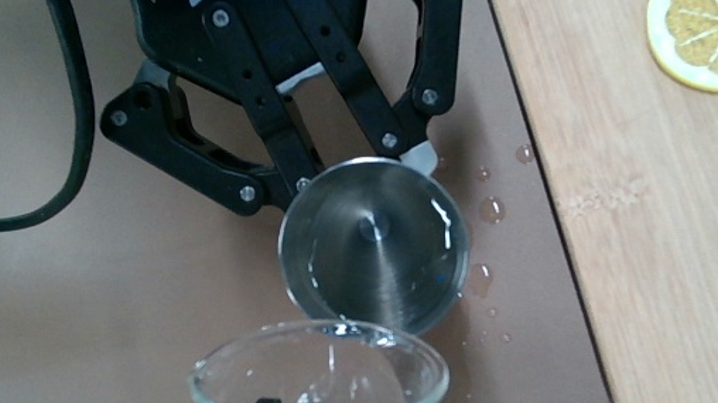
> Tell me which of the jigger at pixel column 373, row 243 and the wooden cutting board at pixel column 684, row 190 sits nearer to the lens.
the jigger
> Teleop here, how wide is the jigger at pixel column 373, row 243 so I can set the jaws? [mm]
47 millimetres
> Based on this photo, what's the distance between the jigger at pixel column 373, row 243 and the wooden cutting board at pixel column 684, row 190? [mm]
136 millimetres
